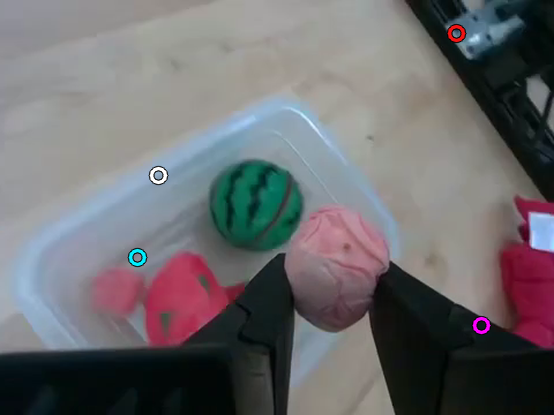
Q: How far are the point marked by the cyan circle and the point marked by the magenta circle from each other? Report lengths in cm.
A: 21.8
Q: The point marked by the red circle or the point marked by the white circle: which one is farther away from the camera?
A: point marked by the red circle
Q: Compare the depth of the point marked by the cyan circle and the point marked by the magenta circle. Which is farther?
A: point marked by the cyan circle
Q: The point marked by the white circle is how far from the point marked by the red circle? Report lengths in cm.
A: 41.9
